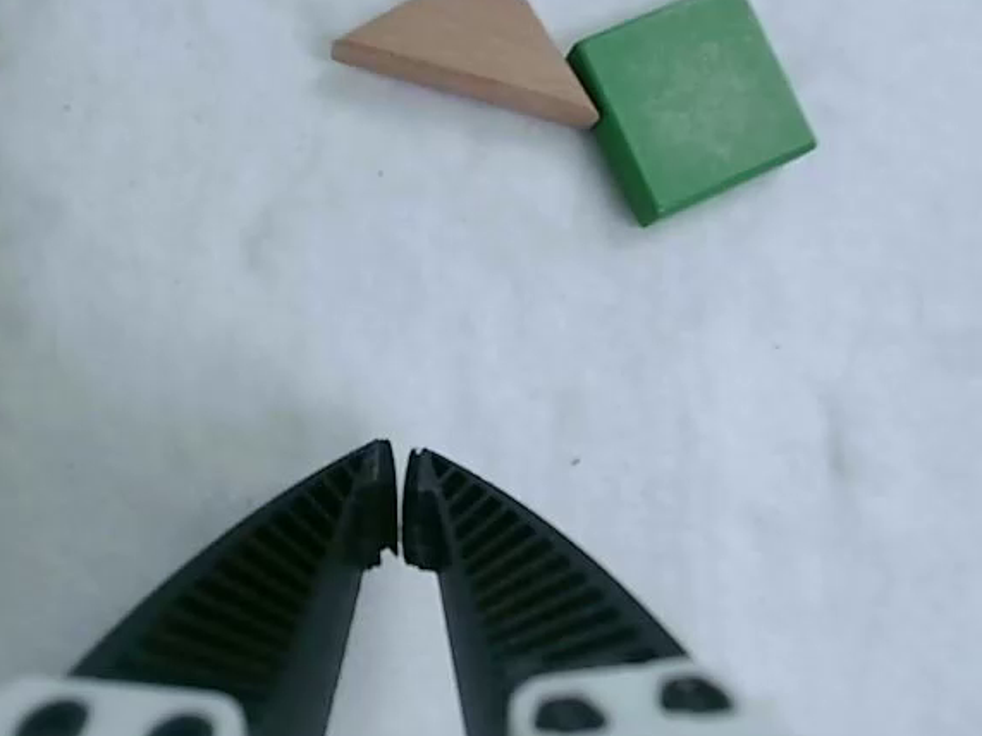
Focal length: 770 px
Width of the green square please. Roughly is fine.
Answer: 4 cm
